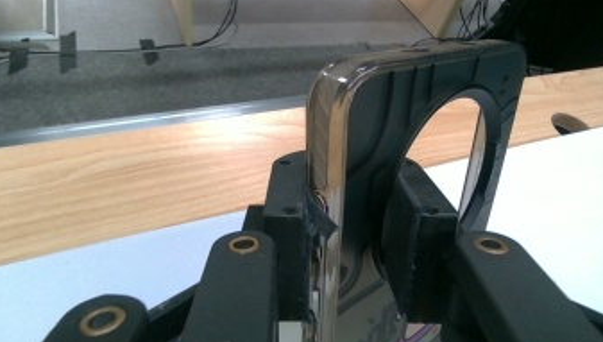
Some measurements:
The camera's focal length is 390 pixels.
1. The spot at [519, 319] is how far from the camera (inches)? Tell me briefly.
From the lens, the spot at [519, 319] is about 2.1 inches away.
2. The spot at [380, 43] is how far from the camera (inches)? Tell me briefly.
From the lens, the spot at [380, 43] is about 67.0 inches away.
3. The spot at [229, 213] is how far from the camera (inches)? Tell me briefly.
From the lens, the spot at [229, 213] is about 9.5 inches away.
